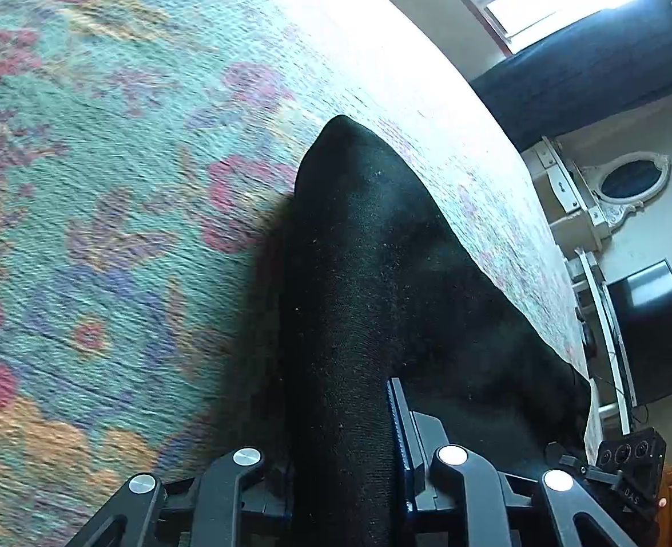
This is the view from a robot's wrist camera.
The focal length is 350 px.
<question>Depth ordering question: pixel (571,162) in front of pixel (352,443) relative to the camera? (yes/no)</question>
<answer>no</answer>
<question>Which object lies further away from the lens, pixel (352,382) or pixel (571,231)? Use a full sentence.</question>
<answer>Checking pixel (352,382) against pixel (571,231), the farther from the camera turns out to be pixel (571,231).</answer>
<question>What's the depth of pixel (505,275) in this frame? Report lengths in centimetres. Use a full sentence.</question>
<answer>The camera sees pixel (505,275) at a depth of 49.7 cm.</answer>
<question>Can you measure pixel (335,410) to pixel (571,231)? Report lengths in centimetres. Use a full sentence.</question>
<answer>The straight-line distance between pixel (335,410) and pixel (571,231) is 279.6 cm.</answer>
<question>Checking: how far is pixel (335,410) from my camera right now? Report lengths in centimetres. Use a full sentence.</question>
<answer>Pixel (335,410) is at a depth of 9.6 cm.</answer>
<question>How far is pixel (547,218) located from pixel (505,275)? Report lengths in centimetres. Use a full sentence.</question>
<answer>Pixel (505,275) lies at a distance from pixel (547,218) of about 238.2 cm.</answer>
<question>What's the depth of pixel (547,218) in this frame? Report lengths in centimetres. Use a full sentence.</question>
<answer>The distance between the lens and pixel (547,218) is 237.7 cm.</answer>
